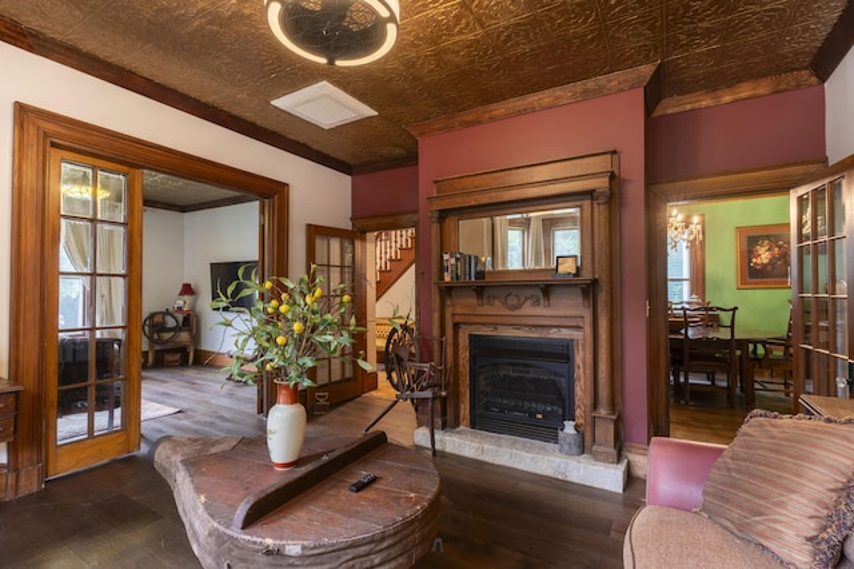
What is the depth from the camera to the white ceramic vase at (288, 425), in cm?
163.5
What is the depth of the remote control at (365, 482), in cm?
151.4
